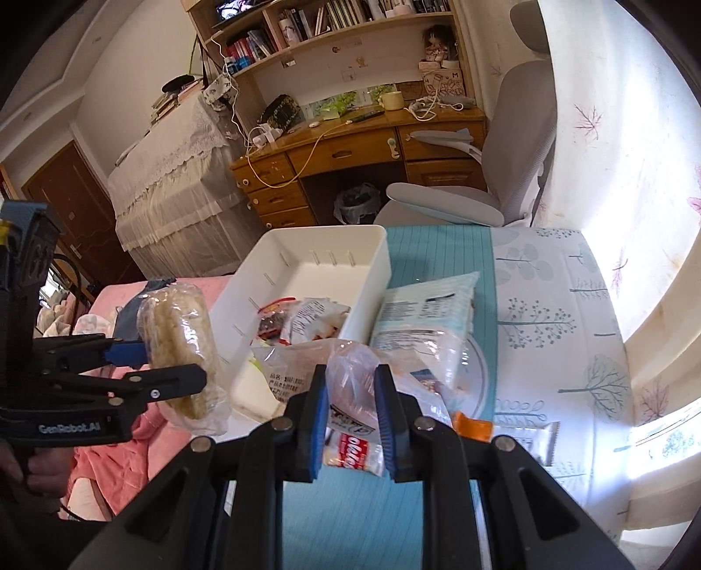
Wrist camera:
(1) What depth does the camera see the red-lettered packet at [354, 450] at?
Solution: 271 millimeters
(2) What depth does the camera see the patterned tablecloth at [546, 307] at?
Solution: 313 millimeters
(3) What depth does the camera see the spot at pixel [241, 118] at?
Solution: 1088 millimeters
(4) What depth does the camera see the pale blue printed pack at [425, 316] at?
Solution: 285 millimeters
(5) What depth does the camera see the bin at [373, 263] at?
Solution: 340 millimeters
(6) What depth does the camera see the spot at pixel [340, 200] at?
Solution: 1478 millimeters
